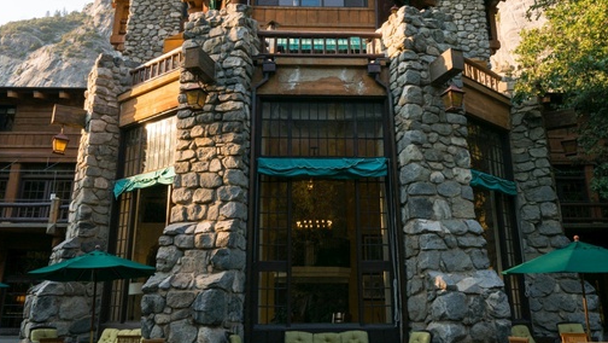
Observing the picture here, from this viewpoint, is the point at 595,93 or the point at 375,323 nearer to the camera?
the point at 375,323

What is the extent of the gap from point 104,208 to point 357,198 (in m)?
6.55

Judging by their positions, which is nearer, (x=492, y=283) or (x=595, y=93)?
(x=492, y=283)

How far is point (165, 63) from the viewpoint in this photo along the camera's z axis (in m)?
13.2

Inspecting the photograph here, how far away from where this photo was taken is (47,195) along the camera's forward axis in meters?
19.0

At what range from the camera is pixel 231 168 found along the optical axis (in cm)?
1066

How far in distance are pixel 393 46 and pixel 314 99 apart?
2.23 metres

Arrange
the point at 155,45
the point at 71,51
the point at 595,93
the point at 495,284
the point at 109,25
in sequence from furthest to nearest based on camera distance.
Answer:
the point at 109,25
the point at 71,51
the point at 155,45
the point at 595,93
the point at 495,284

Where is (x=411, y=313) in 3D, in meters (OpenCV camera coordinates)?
(2.18, 2.83, 10.23)

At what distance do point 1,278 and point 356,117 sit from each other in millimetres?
14751

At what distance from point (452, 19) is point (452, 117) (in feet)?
29.6

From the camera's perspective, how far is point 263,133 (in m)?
11.6

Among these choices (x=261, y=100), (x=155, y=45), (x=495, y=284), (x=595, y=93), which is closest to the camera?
(x=495, y=284)

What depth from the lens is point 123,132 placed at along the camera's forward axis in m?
13.9

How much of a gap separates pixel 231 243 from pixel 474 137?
22.9 ft

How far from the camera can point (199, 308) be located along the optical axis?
31.7 feet

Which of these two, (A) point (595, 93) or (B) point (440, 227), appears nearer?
(B) point (440, 227)

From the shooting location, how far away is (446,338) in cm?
938

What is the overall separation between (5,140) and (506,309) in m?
18.4

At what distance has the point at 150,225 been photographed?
12942 millimetres

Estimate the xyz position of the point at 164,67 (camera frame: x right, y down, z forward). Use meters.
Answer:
(-3.61, -2.73, 13.20)

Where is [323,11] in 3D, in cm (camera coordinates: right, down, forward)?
(58, -458, 1432)

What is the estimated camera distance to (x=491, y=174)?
43.5 ft
